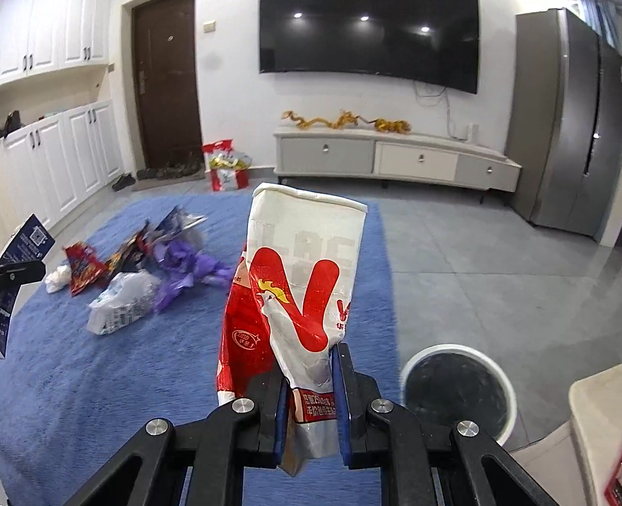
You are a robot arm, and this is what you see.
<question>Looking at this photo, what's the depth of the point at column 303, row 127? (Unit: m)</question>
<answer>1.73 m from the camera.</answer>
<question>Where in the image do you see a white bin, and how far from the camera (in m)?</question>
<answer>column 456, row 392, 0.51 m</answer>
